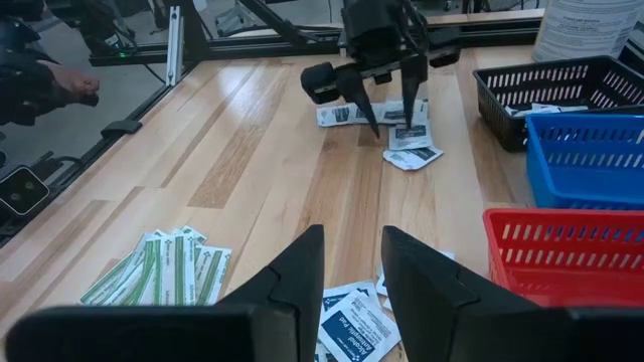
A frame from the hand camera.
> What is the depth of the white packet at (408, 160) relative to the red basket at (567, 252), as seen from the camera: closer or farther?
farther
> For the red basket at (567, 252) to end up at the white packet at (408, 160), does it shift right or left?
left
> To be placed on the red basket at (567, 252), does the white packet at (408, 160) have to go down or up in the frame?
down
